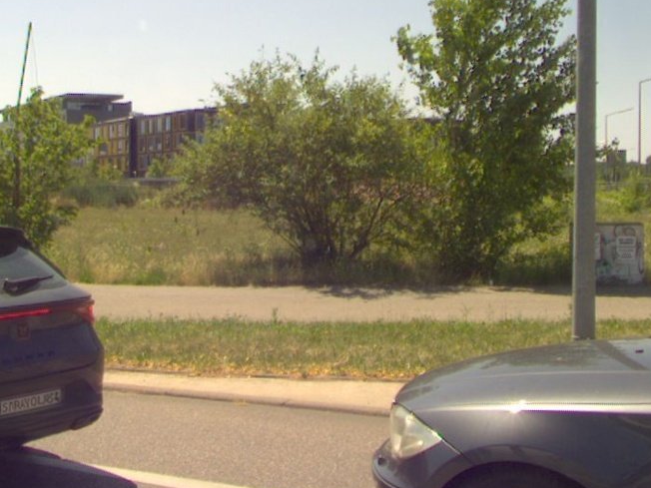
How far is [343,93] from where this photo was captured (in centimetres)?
1729

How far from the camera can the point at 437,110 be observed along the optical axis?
17.5 m

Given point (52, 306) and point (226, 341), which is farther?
point (226, 341)

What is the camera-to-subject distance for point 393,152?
679 inches

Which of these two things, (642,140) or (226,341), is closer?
(226,341)

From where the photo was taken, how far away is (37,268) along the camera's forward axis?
16.7 ft

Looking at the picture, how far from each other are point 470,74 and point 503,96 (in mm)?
707

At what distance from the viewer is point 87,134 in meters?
20.7

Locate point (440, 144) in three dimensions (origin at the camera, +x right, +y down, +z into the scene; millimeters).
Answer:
(2209, -1895, 19627)

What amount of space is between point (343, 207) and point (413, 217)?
1.63m

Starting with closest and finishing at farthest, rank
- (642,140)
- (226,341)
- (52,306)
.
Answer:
(52,306)
(226,341)
(642,140)

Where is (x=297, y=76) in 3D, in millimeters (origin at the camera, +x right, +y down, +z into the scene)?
(-591, -3140, 19026)

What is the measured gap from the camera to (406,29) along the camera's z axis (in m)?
18.0

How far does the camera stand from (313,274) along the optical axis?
17.0 meters

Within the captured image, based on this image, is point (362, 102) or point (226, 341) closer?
point (226, 341)

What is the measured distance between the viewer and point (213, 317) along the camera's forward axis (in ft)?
39.2

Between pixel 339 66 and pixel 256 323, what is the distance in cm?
830

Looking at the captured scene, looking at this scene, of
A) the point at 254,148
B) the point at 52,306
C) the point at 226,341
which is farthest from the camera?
the point at 254,148

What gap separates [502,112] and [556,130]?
3.62 ft

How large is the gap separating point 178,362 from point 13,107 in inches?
510

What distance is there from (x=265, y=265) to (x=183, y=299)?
10.3ft

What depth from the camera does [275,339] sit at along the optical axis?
33.3 feet

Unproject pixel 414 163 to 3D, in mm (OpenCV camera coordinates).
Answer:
(1684, -1519, 19410)
